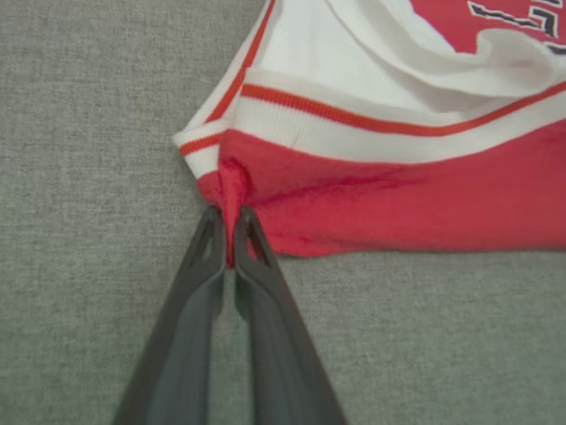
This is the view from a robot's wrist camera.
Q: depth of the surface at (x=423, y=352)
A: approximately 12.5 cm
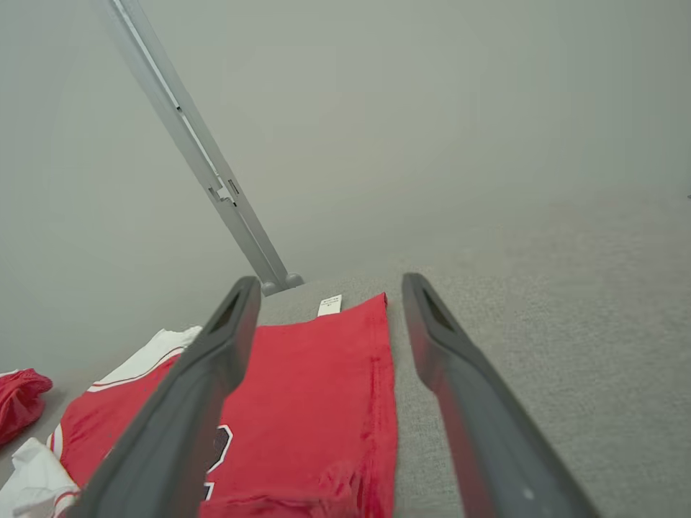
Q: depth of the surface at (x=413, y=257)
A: approximately 46.1 cm
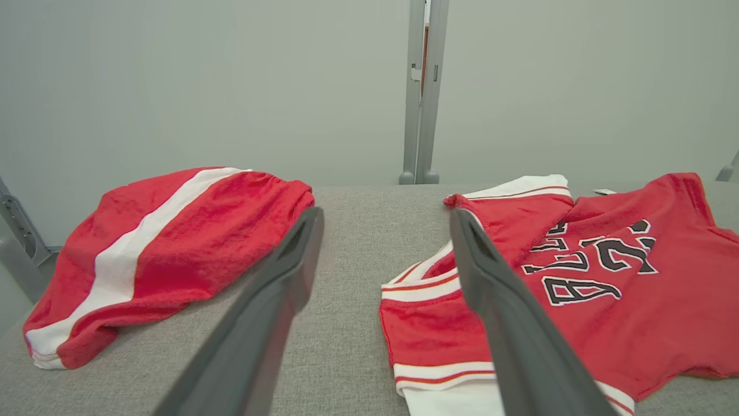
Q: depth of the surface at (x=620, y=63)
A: approximately 71.0 cm
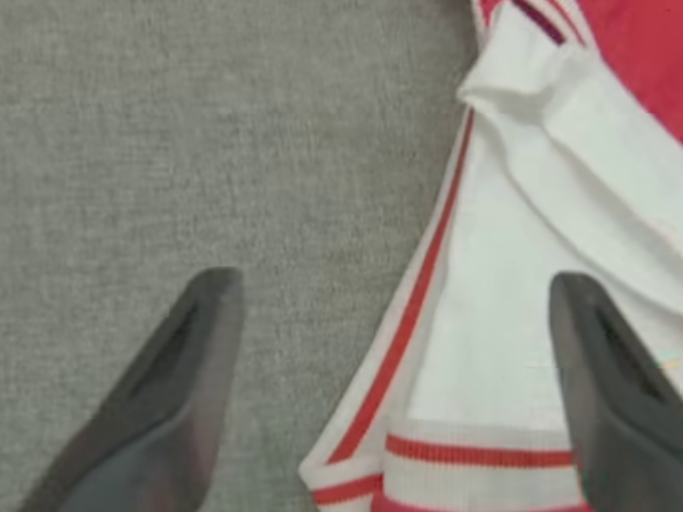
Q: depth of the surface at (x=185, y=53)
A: approximately 19.7 cm
